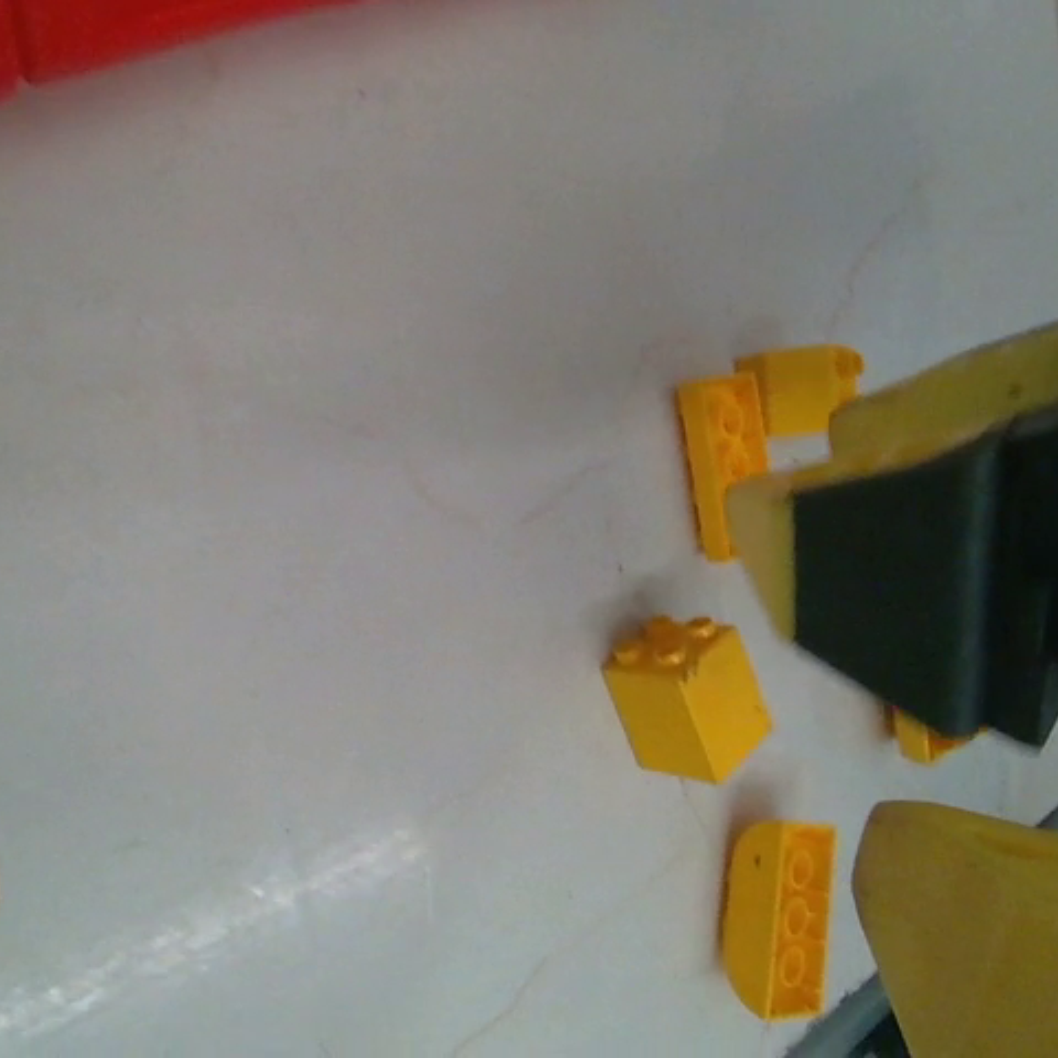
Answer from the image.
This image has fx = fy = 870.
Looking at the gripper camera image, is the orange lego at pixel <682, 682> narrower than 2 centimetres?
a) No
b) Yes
a) No

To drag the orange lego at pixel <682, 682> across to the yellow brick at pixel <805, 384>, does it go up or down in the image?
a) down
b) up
b) up

